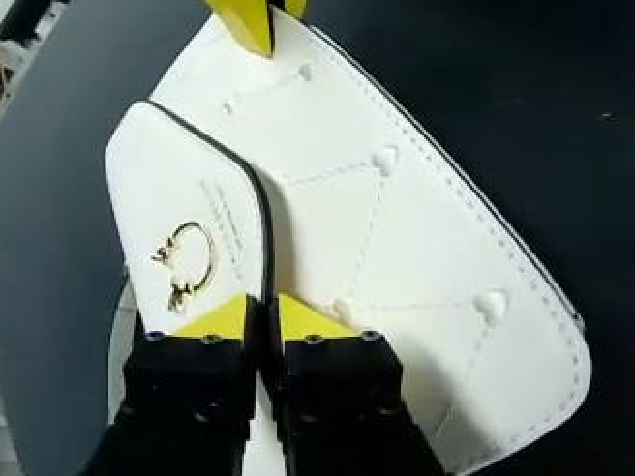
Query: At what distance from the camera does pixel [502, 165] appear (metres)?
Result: ~0.146 metres
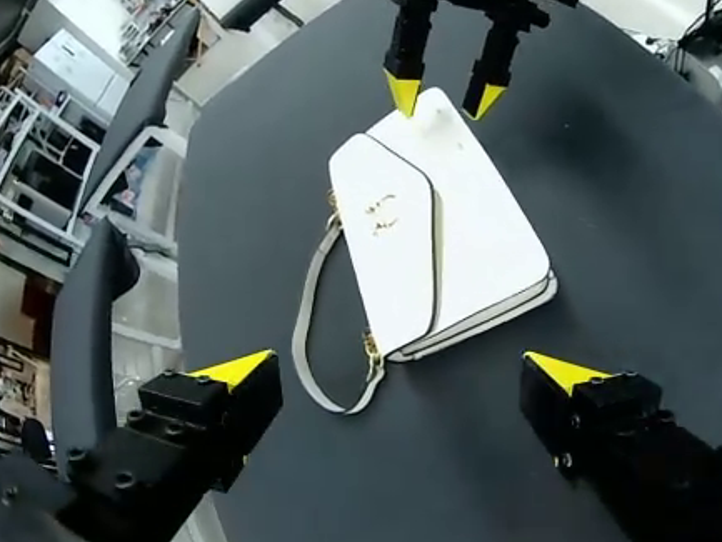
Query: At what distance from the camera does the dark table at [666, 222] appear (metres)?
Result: ~0.196 metres
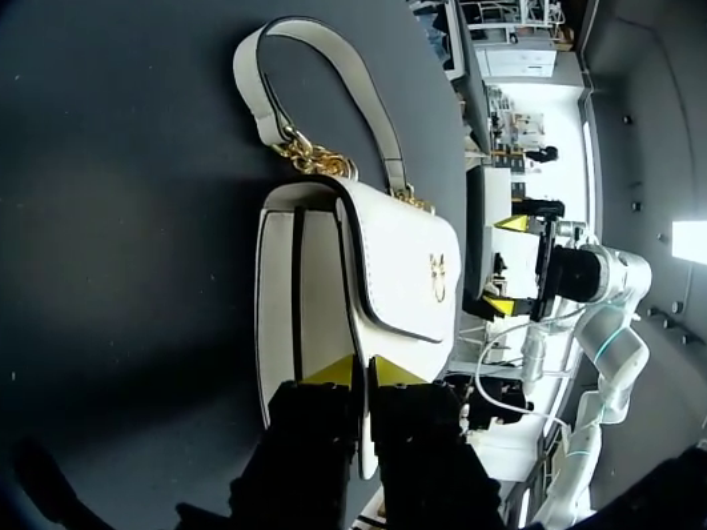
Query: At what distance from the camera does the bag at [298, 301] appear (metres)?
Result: ~0.119 metres
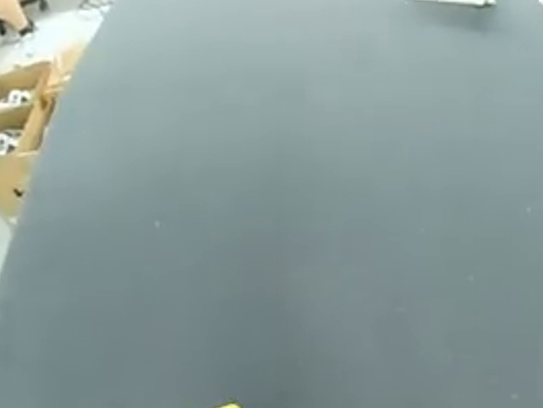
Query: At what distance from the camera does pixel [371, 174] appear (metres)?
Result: ~0.360 metres
